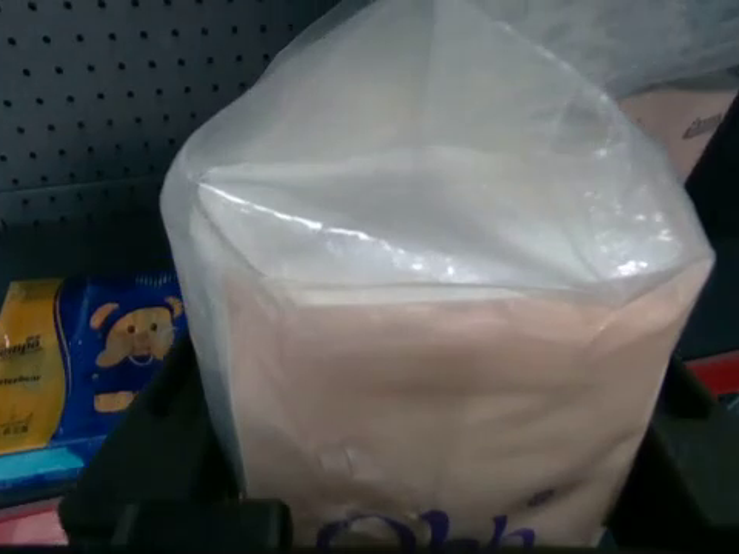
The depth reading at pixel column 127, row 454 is 0.079 m.
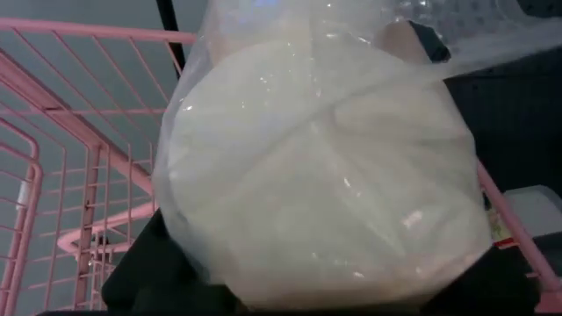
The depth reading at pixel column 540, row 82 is 0.374 m.
